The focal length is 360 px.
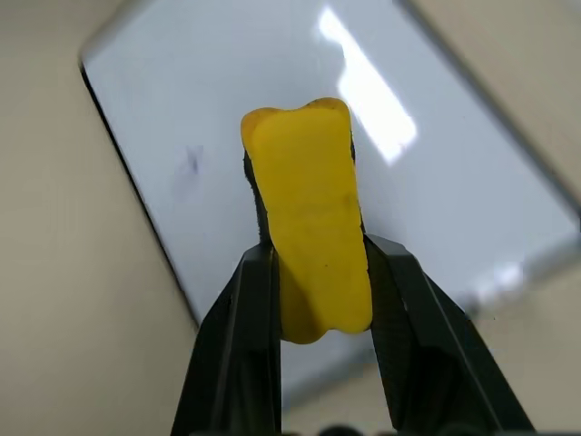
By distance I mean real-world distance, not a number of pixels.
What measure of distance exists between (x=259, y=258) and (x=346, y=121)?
0.137ft

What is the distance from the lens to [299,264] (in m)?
0.09

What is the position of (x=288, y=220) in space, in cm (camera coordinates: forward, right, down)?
(8.8, 0.1, 0.1)

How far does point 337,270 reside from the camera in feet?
0.29

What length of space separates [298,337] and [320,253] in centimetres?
2.2

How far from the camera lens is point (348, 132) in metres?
0.09

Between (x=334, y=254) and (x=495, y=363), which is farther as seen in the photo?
(x=334, y=254)

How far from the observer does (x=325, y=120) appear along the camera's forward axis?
3.58 inches

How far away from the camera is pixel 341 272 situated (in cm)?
8.7

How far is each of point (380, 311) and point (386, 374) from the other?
0.01m

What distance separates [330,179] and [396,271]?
1.07 inches

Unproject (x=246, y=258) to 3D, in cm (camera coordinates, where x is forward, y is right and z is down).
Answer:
(8.6, -0.9, 1.0)

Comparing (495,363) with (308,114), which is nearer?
(495,363)

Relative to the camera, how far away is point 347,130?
0.09 meters

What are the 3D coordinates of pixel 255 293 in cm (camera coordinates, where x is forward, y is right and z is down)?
(7.3, -0.6, 1.5)

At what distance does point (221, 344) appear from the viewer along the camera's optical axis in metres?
0.07

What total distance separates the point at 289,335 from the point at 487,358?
0.04 m

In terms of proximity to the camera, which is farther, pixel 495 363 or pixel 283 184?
pixel 283 184

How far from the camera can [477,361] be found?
6.2 centimetres

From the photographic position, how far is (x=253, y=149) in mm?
94
